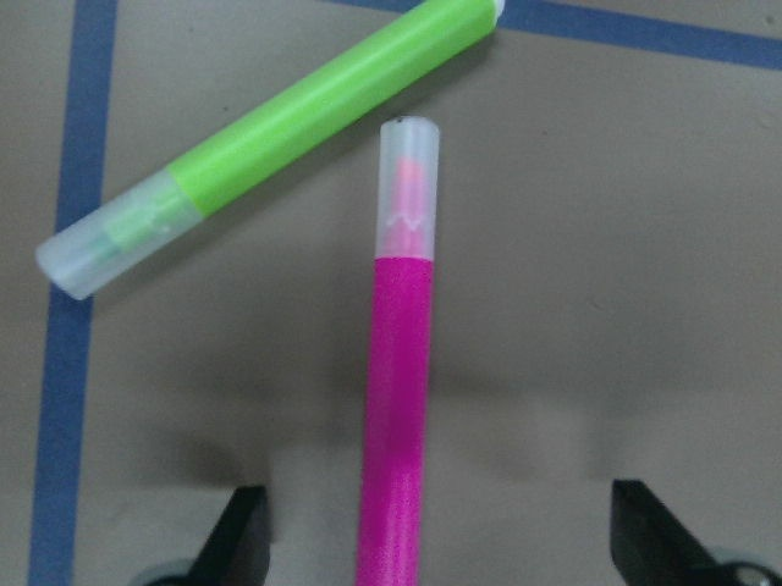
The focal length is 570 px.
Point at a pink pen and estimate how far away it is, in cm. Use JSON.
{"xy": [397, 404], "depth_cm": 14.3}
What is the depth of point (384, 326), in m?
0.145
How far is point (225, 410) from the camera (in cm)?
14.4
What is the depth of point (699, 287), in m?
0.167
